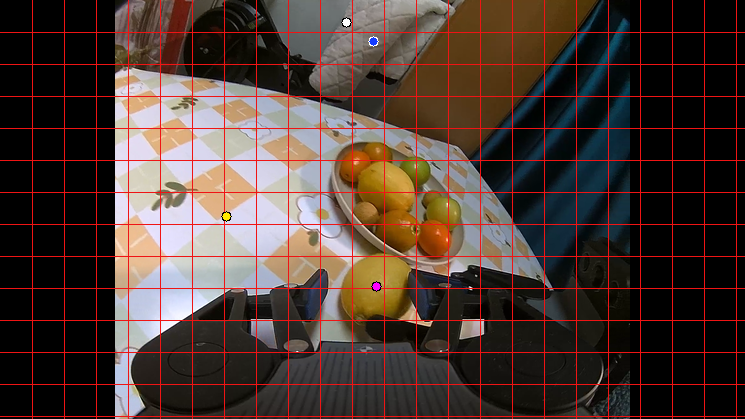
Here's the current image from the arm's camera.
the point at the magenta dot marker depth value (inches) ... 6
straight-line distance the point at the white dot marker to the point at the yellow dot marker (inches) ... 31
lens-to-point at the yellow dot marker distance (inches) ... 7
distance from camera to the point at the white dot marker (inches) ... 24
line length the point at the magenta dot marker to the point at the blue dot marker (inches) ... 29
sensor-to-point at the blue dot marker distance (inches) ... 24
